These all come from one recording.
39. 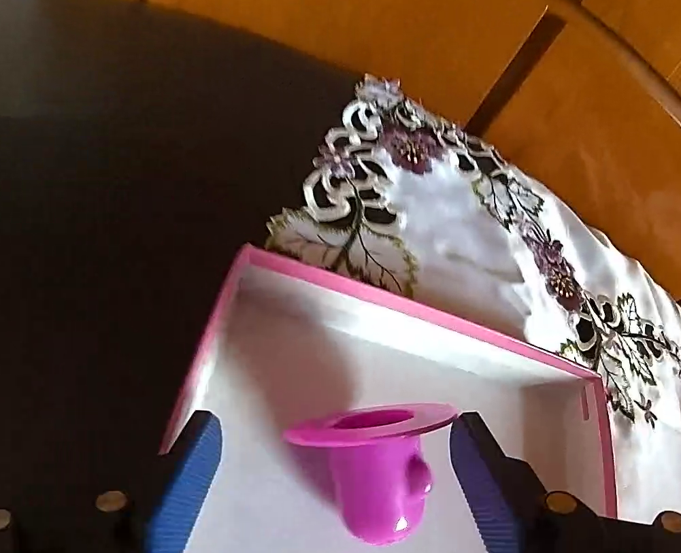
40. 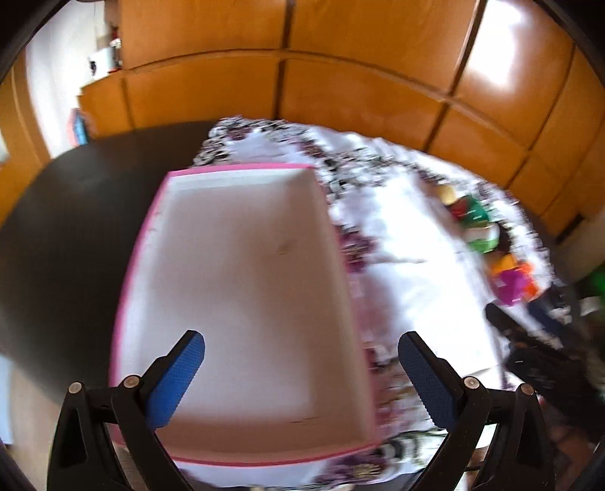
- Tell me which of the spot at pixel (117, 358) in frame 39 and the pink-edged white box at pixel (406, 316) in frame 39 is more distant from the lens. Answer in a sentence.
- Seen from the camera, of the spot at pixel (117, 358) in frame 39 and the pink-edged white box at pixel (406, 316) in frame 39 the further one is the pink-edged white box at pixel (406, 316) in frame 39.
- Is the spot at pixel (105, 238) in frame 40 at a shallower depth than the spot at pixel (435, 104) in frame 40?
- Yes
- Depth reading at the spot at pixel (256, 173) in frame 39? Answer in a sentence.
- The spot at pixel (256, 173) in frame 39 appears at a camera distance of 223mm.
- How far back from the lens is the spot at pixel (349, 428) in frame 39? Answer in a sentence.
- The image puts the spot at pixel (349, 428) in frame 39 at a depth of 123mm.
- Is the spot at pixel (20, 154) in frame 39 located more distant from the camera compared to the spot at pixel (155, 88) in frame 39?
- No
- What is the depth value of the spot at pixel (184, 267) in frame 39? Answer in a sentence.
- From where the picture was taken, the spot at pixel (184, 267) in frame 39 is about 174mm away.
